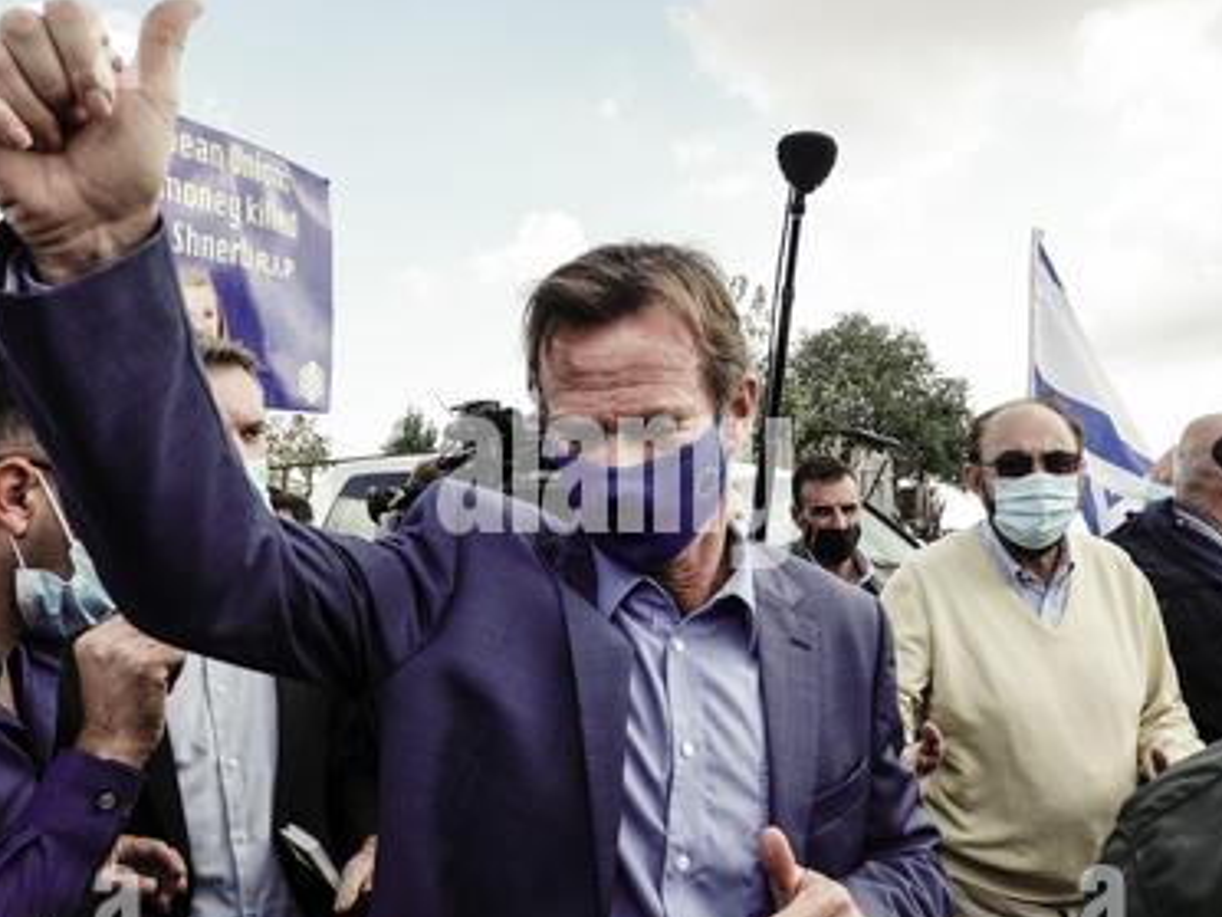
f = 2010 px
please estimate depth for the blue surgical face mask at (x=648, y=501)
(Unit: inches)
The depth is 73.5 inches.
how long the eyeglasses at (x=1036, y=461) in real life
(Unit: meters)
Looks like 0.147 meters.
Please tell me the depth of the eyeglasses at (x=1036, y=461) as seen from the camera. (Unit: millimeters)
About 3099 millimeters.
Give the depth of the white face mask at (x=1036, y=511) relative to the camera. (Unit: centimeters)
Around 299.2 centimeters.
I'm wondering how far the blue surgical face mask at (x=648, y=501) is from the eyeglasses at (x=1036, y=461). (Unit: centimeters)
Around 138.2 centimeters, point to point.
